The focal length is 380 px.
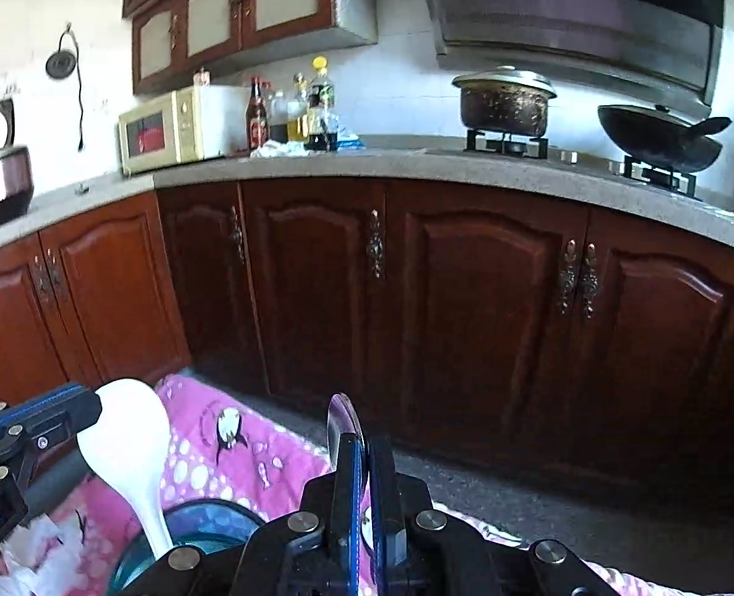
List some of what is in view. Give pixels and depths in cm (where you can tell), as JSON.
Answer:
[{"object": "white rice spoon", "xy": [123, 440], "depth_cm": 14.6}, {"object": "teal glass bowl", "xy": [208, 521]}]

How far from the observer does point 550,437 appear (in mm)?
790

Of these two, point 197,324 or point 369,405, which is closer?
point 369,405

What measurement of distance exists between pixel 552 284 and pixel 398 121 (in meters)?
0.846

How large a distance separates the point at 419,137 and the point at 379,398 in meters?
0.862

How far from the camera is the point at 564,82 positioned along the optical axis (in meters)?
0.931

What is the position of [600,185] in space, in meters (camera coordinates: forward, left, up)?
(0.552, -0.399, 0.206)

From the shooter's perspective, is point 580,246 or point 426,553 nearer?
point 426,553

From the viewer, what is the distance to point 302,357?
41.82 inches

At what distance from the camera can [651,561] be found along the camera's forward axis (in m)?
0.583

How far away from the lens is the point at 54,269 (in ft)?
2.629

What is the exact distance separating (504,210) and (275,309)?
0.658 m

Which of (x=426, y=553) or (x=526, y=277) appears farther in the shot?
(x=526, y=277)

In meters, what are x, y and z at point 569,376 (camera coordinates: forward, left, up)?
(0.720, -0.432, -0.155)

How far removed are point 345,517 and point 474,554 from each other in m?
0.029

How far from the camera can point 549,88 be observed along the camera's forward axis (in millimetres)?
710

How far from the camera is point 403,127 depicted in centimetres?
123.6

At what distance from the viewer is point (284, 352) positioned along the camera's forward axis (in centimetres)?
108.7
